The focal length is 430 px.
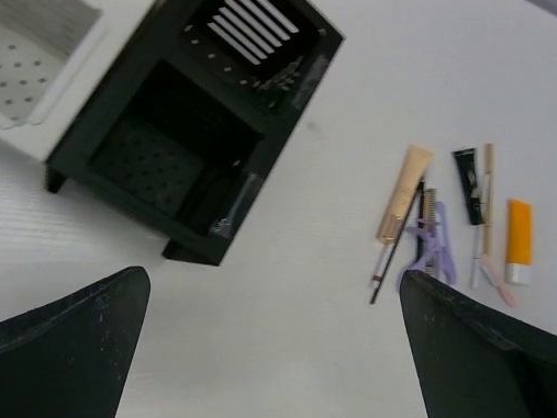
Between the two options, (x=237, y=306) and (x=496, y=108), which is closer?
(x=237, y=306)

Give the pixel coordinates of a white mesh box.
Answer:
(8,57)

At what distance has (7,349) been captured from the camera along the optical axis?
0.077 meters

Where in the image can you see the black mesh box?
(202, 121)

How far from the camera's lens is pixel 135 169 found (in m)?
0.336

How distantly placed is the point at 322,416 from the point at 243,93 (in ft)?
1.072

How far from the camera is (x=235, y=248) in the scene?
0.395 meters

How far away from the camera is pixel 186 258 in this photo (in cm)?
31.8

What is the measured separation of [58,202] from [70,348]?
265mm

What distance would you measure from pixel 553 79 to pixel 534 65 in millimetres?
49

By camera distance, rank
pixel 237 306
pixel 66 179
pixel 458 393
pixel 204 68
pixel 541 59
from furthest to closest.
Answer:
pixel 541 59 > pixel 237 306 > pixel 66 179 > pixel 204 68 > pixel 458 393

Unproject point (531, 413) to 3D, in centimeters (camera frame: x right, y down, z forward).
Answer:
(4.1, 3.4, 6.7)

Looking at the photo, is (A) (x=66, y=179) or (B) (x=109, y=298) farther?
(A) (x=66, y=179)

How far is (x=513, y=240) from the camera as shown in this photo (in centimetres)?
57.1

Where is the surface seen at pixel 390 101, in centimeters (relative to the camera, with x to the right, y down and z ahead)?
(13.0, -12.4, 49.7)

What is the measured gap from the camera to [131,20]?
24.0 cm

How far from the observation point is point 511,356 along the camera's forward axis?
7.4 cm

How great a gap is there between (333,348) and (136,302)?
332 mm

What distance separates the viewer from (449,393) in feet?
0.332
